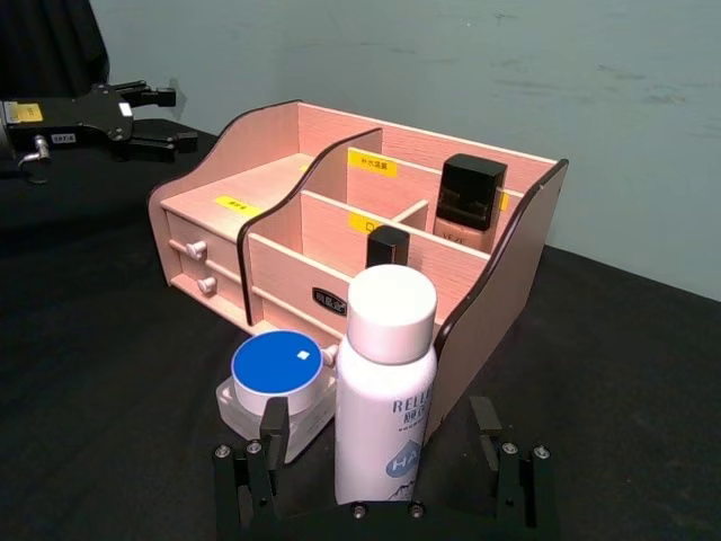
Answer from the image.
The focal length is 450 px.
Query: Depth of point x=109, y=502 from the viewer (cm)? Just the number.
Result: 24.4
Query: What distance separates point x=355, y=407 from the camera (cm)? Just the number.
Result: 18.6
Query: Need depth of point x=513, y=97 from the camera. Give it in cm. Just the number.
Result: 47.3
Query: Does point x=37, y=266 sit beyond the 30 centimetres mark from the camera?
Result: yes
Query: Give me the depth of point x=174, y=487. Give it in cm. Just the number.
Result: 25.1
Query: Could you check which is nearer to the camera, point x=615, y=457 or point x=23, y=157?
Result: point x=615, y=457
